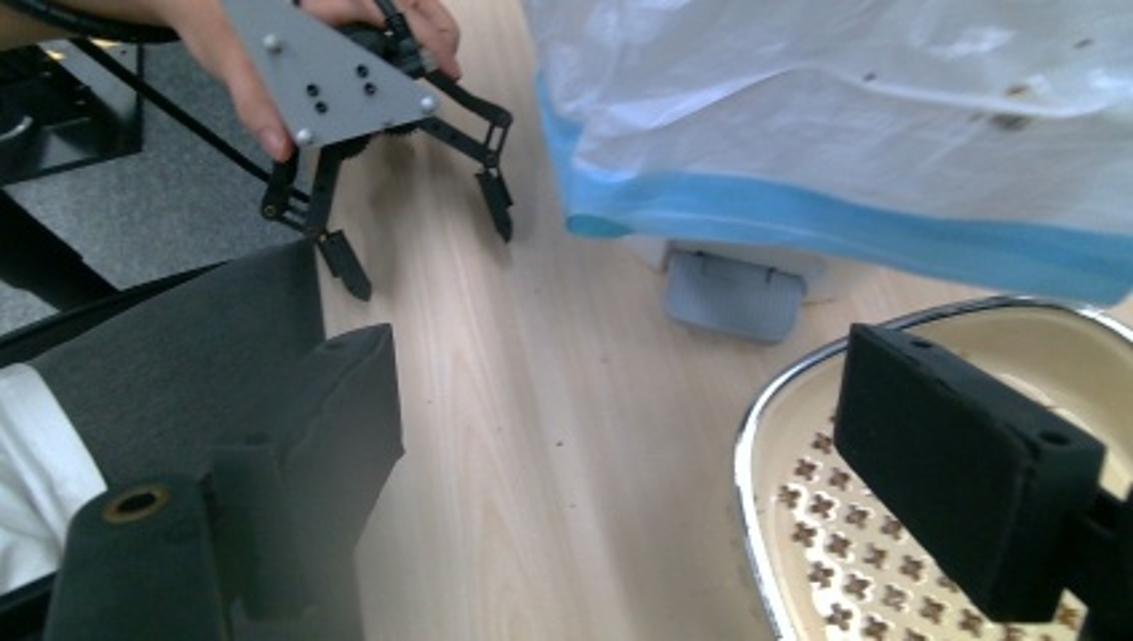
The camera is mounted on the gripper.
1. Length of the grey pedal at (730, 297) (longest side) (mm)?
65 mm
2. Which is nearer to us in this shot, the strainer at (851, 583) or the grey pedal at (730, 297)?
the strainer
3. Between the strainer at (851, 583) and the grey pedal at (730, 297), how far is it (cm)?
14.8 cm
